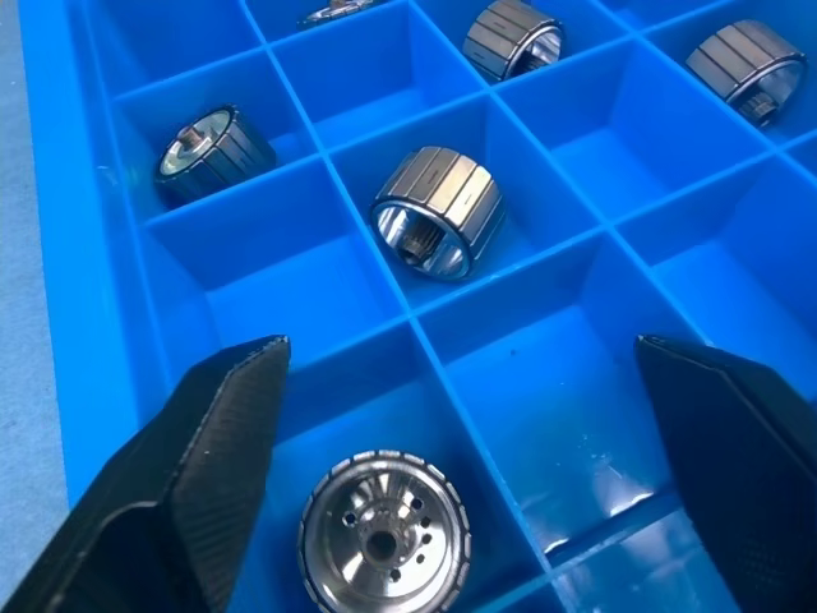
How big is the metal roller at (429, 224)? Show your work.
True span ≈ 3.4 cm
Edge pixels: (405, 263), (471, 160)
Apparent span = √((471 − 405)² + (263 − 160)²) = 122 px
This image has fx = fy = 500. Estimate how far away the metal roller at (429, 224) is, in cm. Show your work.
Distance = focal length × true span / apparent span = 500 × 3.4 / 122 = 13.9 cm
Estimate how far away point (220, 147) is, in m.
0.15
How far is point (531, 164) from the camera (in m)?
0.14
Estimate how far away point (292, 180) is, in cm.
14.1
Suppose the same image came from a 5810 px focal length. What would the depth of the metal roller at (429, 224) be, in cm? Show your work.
Distance = focal length × true span / apparent span = 5810 × 3.4 / 122 = 161.9 cm
